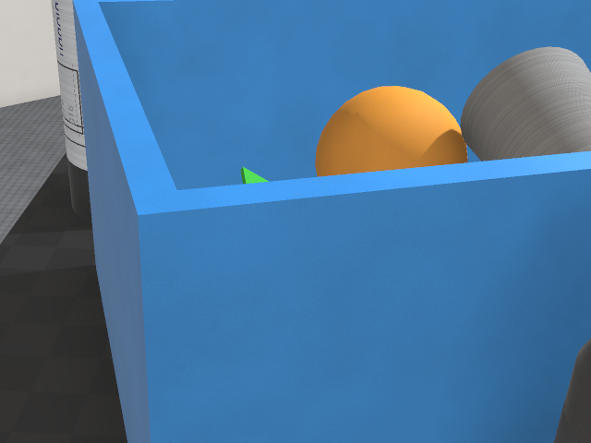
Check which of the surface at x=334, y=31 and the surface at x=125, y=351 is farther from the camera. Answer: Looks like the surface at x=334, y=31.
The surface at x=350, y=92 is how far from the camera (m)? A rough figure will do. Answer: 0.49 metres or so.
From where this photo was taken, how far away is the surface at x=314, y=120 (m)? A rough figure will do. Answer: 0.49 metres.
What's the straight distance from the surface at x=350, y=92 over to the surface at x=125, y=351 (m)? A rough figure will do. Answer: 0.24 metres
